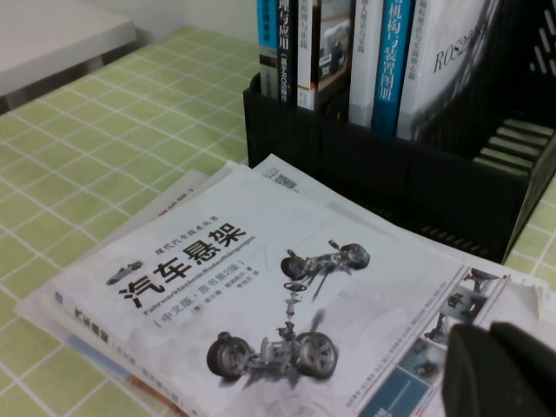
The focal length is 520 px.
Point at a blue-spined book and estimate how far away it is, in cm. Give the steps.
Location: (396, 16)
Opposite edges: (379, 65), (405, 68)
Span in the image = √((405 − 379)² + (68 − 65)²) = 26 px
Real span ≈ 2.1 cm
Depth = focal length × real span / span in the image = 520 × 2.1 / 26 = 42.0 cm
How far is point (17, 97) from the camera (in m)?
0.799
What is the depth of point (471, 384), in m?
0.089
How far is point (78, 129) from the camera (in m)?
0.593
